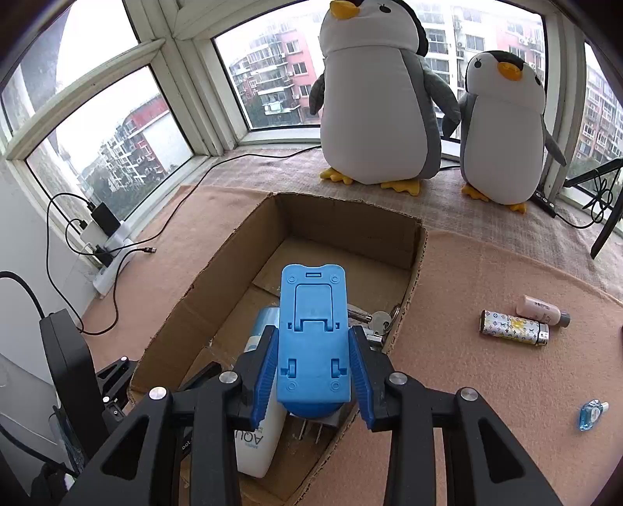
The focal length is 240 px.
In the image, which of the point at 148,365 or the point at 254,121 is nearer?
the point at 148,365

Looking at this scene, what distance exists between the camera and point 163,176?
0.48m

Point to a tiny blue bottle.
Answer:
[592, 414]

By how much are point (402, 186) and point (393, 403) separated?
0.30 m

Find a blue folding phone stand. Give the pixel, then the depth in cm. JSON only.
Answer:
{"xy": [313, 318], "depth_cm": 12.3}

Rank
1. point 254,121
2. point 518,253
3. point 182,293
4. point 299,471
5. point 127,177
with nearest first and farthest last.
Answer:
point 299,471 < point 518,253 < point 182,293 < point 127,177 < point 254,121

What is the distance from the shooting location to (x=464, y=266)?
0.21 m

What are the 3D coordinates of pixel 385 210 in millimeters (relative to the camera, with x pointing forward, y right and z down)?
(192, 61, -51)

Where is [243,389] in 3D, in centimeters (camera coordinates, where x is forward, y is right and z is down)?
(7.3, -2.4, 4.1)

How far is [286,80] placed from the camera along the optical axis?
388mm

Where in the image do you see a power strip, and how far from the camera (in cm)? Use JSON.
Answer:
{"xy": [108, 274], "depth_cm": 33.6}

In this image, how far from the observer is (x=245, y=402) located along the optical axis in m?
0.07

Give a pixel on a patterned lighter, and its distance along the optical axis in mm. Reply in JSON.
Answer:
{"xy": [513, 327], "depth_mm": 156}

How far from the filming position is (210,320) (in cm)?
22.4

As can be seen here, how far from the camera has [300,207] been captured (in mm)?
248

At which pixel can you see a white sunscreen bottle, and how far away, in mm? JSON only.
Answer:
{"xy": [253, 440], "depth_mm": 136}

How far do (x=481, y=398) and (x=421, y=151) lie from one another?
0.949 feet

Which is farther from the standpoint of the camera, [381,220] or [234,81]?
[234,81]

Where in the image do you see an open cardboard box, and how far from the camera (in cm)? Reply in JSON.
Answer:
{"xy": [350, 230], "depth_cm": 23.3}

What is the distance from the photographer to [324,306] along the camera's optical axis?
126 mm

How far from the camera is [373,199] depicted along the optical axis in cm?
30.6

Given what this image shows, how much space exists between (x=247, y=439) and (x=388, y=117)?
0.35m

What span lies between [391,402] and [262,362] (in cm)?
5.0
